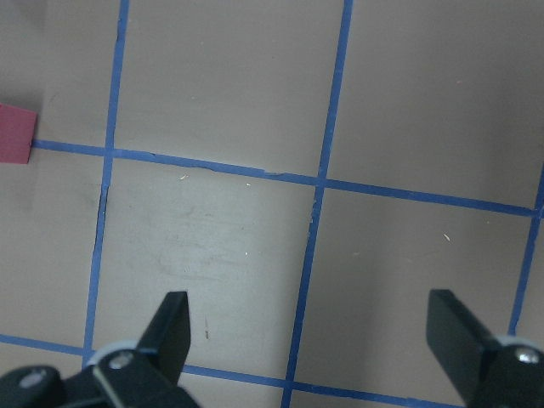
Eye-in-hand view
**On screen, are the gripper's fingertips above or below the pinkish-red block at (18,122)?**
Below.

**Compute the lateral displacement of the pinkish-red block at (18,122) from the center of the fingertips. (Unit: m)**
Left 0.293 m.

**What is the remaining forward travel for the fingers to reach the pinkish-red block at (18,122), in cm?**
27.2 cm.

